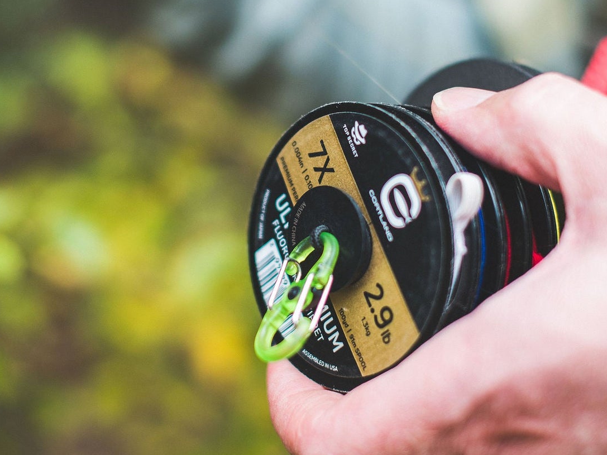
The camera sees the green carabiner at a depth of 5.8 inches.
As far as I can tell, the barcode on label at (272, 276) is 6.4 inches from the camera.
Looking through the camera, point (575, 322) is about 4.8 inches away.
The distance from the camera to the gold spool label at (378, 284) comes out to 5.8 inches.
